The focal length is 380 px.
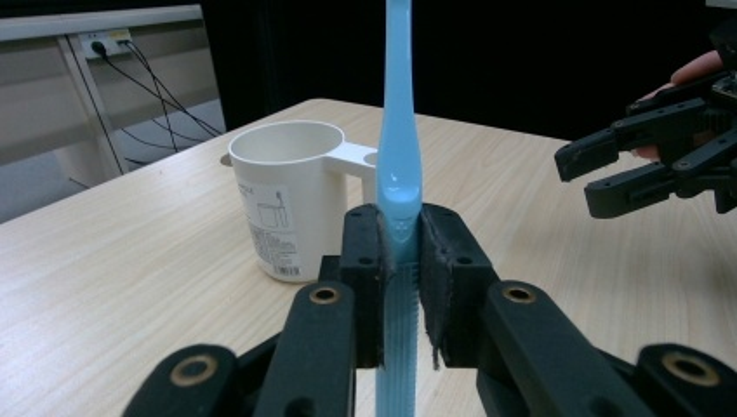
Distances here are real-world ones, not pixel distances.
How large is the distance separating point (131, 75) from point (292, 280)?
153.3cm

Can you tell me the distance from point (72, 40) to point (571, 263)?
1.611 metres

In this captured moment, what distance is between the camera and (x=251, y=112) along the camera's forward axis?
1.440 meters

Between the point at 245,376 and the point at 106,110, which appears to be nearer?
the point at 245,376

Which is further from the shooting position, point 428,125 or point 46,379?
point 428,125

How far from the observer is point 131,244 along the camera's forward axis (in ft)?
1.046

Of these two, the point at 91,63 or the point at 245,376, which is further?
the point at 91,63

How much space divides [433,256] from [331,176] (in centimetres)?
16.1

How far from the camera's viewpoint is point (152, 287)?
10.79 inches

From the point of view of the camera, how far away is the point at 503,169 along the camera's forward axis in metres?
0.425

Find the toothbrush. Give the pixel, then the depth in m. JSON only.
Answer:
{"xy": [400, 174], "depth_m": 0.085}

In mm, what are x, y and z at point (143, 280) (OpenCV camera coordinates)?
(-168, 54, 280)

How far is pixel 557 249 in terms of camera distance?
0.306 m

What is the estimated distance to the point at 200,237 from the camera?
12.82 inches

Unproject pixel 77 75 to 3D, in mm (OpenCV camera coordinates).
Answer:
(-1008, -462, 1295)

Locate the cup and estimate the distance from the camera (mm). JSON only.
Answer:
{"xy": [289, 198], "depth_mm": 230}

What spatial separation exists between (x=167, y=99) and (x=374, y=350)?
176.4 centimetres

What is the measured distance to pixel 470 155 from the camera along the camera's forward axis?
45.9cm

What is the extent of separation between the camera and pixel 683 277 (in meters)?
0.276
